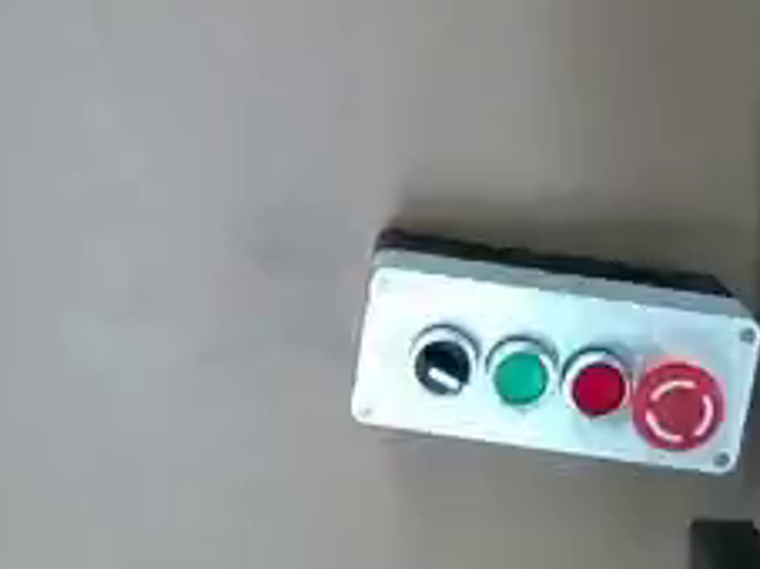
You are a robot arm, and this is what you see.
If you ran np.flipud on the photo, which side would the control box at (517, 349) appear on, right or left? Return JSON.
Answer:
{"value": "right"}
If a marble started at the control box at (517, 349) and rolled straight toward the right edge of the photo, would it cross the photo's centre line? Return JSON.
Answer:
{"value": "no"}
